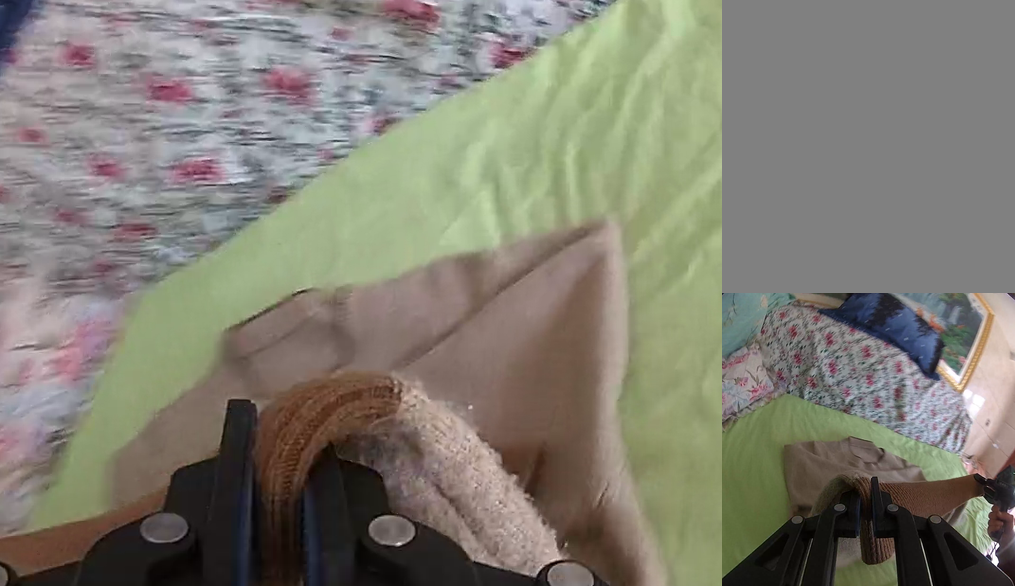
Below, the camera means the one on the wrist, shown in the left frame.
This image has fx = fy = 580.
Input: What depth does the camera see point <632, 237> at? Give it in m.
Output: 0.298m
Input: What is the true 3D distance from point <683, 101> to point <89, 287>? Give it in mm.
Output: 769mm
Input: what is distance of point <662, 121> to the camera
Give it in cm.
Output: 30.9cm
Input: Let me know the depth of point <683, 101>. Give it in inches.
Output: 11.8in
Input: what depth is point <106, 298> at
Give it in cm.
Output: 78.1cm
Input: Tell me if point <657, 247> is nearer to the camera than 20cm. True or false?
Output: false
